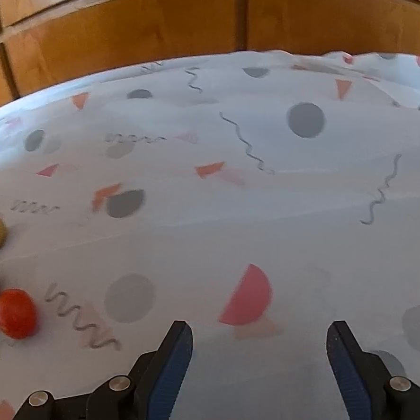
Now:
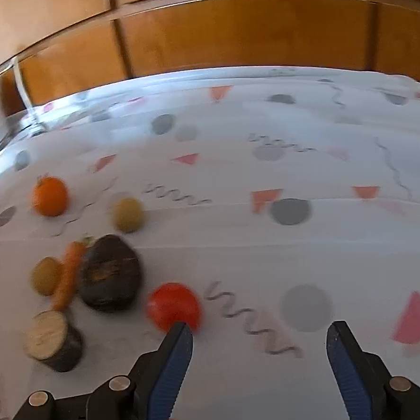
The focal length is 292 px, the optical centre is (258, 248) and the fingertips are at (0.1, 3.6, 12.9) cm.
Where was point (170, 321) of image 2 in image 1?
[11, 326]
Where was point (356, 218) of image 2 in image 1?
[191, 199]
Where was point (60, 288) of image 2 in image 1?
out of view
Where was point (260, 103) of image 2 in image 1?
[118, 103]
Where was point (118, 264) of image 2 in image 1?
out of view
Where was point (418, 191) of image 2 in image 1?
[271, 159]
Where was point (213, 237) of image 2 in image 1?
[56, 241]
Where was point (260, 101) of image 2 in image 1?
[119, 100]
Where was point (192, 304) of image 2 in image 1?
[25, 307]
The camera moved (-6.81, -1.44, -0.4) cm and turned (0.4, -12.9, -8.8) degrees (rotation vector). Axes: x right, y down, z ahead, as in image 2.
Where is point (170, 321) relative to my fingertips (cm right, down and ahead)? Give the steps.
In image 1: (11, 326)
Lens distortion: too large to triangulate
Depth ~ 14.5 cm
Right of the camera ~ -4.6 cm
Down from the camera ~ 3.9 cm
Offset = (right, down, depth) - fingertips = (-4.6, 3.9, 14.5) - (0.1, 3.6, 12.9) = (-4.7, 0.3, 1.6) cm
Between the fingers? maybe
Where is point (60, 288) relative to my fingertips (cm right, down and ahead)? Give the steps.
In image 1: out of view, so can't triangulate
Depth ~ 16.5 cm
Right of the camera ~ -13.5 cm
Down from the camera ~ 2.7 cm
Offset = (right, down, depth) - fingertips = (-13.5, 2.7, 16.5) - (0.1, 3.6, 12.9) = (-13.6, -0.9, 3.6) cm
Between the fingers? no
